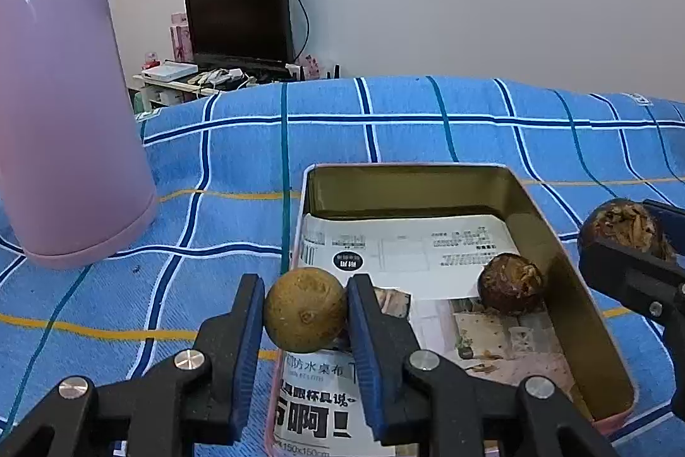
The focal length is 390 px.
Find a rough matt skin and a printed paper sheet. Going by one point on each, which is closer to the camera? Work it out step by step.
Rough matt skin: at (304, 308), depth: about 11.0 cm
Printed paper sheet: at (398, 255), depth: about 25.0 cm
Compare the depths: 11.0 < 25.0
Answer: rough matt skin
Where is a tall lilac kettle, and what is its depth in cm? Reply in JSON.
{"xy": [46, 110], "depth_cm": 21.3}
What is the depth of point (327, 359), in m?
0.180
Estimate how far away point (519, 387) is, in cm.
6.6
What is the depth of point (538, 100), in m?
0.362
